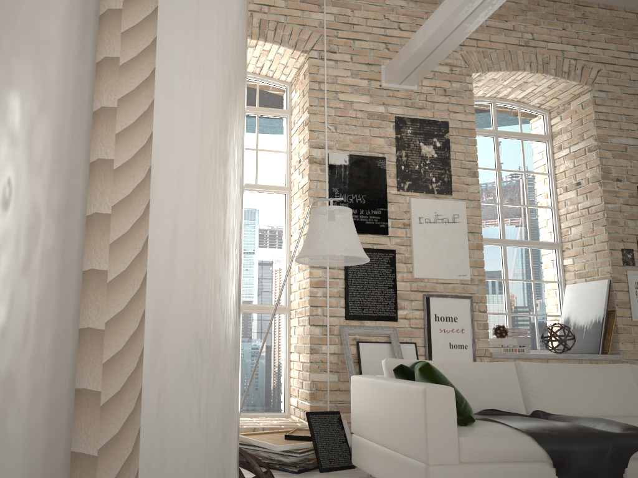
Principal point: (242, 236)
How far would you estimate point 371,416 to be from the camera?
354cm

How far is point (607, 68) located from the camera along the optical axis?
6.18 metres

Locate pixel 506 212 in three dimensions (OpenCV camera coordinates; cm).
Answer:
(304, -27, 640)

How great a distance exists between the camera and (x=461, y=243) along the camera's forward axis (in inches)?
213

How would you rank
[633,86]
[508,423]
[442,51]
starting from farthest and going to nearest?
[633,86] → [442,51] → [508,423]

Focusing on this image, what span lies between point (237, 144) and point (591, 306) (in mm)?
6702

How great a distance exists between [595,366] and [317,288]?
2213mm

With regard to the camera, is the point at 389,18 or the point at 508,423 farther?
the point at 389,18

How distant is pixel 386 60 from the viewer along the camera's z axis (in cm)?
569

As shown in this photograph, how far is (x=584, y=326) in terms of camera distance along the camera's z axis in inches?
228

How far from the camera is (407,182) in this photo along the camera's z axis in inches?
215

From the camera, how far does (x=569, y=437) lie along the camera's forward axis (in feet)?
9.81

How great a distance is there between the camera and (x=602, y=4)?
6.33 metres

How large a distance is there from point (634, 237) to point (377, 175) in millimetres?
2898

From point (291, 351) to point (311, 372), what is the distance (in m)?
0.63

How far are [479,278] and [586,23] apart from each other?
3.31m

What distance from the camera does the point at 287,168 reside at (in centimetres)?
599

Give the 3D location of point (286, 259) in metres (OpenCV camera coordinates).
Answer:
(0.46, 0.25, 5.80)

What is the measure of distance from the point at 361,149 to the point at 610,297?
9.86 feet

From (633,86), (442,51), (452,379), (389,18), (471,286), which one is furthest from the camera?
(633,86)

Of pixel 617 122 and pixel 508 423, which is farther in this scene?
pixel 617 122

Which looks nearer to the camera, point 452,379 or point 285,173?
point 452,379

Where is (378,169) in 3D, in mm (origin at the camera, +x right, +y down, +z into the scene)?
(1325, -649, 5407)
